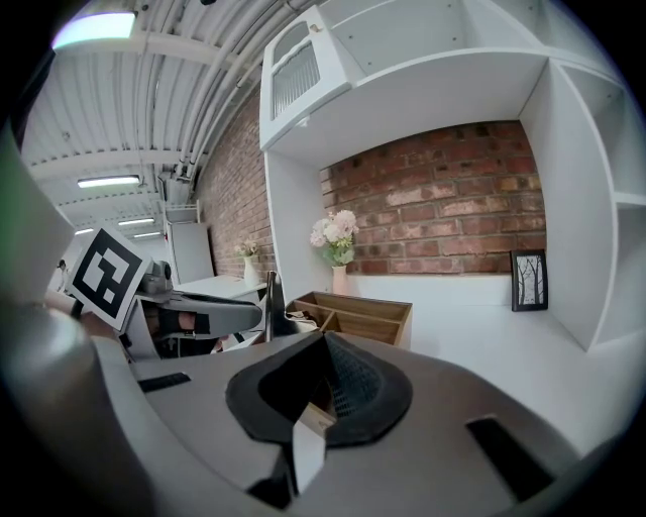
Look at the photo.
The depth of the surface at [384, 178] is 48 cm.
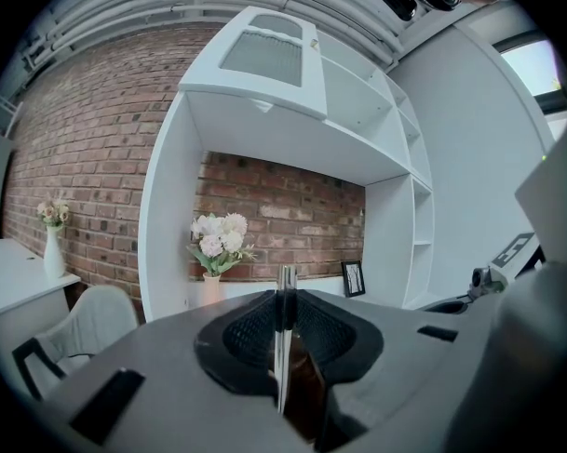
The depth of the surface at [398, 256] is 44 cm.
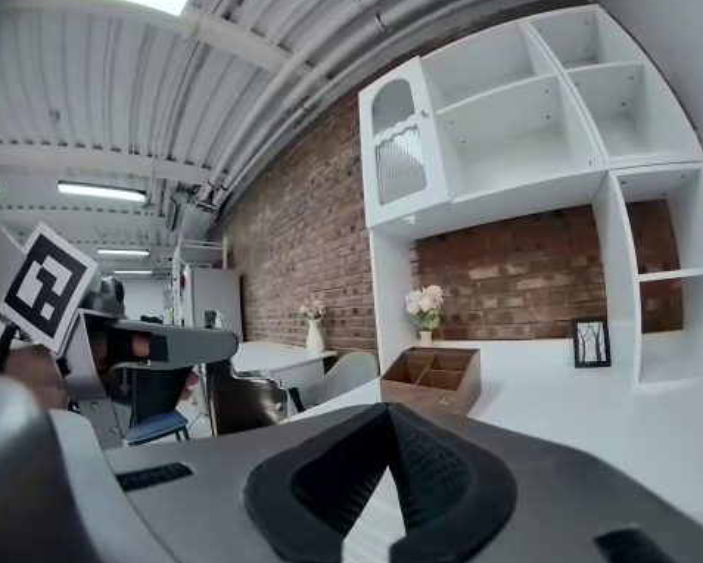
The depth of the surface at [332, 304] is 139 cm.
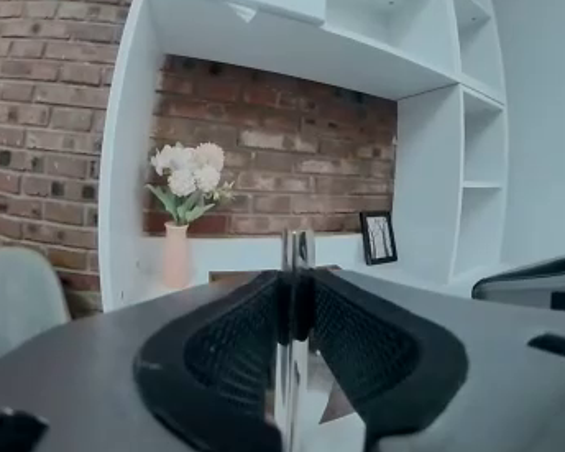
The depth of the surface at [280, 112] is 64 cm.
